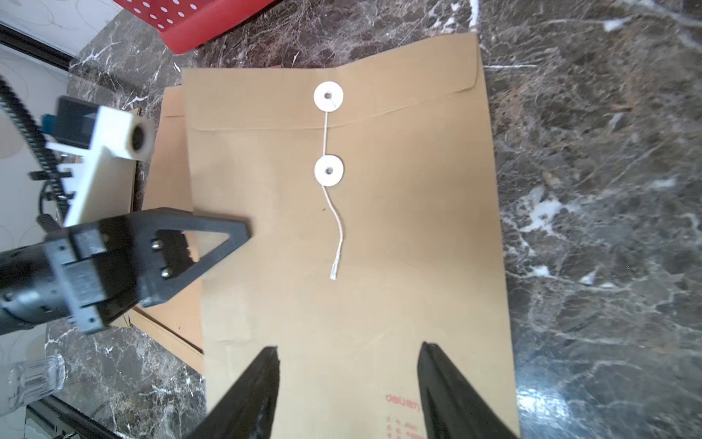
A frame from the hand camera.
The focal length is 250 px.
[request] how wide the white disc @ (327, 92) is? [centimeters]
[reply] 2.8 centimeters.
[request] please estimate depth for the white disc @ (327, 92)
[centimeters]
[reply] 22.2 centimeters.
